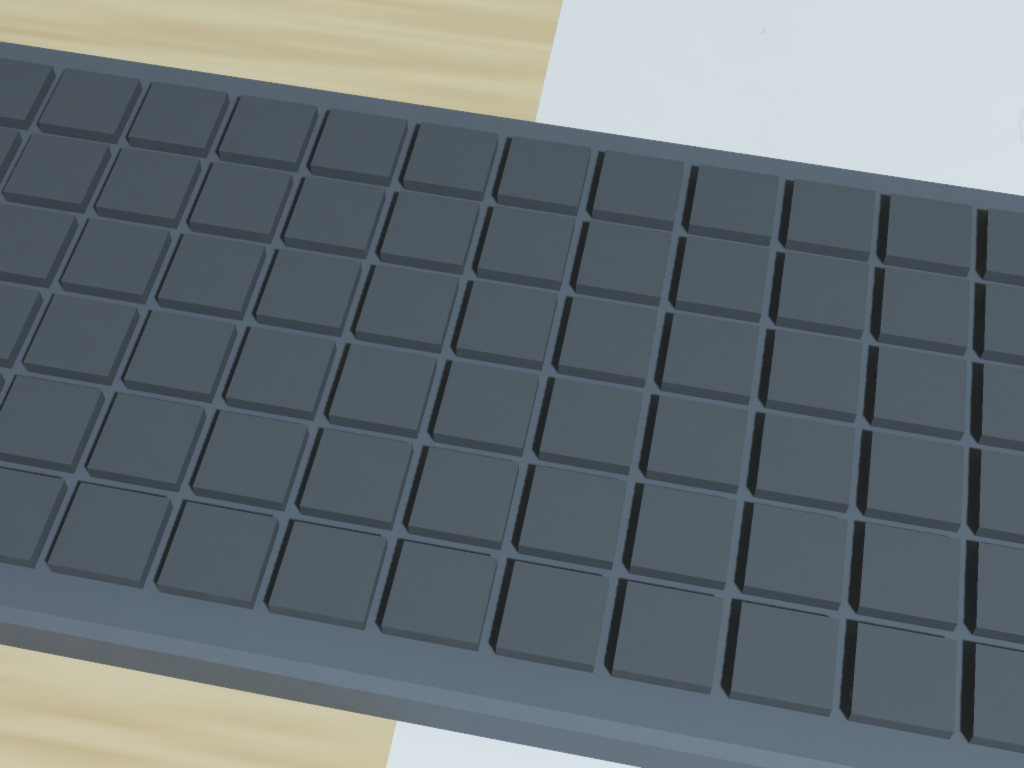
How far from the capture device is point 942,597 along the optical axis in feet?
0.84

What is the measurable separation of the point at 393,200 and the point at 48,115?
74 millimetres

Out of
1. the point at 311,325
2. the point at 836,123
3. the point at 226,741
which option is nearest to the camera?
the point at 226,741

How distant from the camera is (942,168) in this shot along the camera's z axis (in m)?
0.33

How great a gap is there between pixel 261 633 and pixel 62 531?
1.53 inches

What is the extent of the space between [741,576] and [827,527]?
1.7 cm

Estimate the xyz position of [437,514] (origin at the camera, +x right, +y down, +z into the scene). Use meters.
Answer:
(-0.013, 0.022, 0.263)

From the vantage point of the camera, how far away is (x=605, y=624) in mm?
255

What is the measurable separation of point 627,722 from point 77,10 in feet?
0.70

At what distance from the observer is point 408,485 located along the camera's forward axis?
0.27 metres

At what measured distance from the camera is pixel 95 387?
28.0cm

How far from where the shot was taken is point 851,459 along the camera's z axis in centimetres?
27.0

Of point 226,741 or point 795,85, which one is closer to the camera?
point 226,741

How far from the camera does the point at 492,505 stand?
0.866ft

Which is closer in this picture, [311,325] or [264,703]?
[264,703]

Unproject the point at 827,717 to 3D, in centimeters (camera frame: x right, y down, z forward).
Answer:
(5.0, 5.3, 24.6)

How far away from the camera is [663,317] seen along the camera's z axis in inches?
11.45

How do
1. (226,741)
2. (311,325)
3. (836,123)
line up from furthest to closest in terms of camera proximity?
1. (836,123)
2. (311,325)
3. (226,741)

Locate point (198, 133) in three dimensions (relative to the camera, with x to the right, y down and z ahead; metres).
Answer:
(-0.063, -0.051, 0.312)

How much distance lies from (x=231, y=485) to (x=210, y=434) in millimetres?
14

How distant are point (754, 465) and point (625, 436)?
0.02m

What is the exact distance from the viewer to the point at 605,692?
248 mm
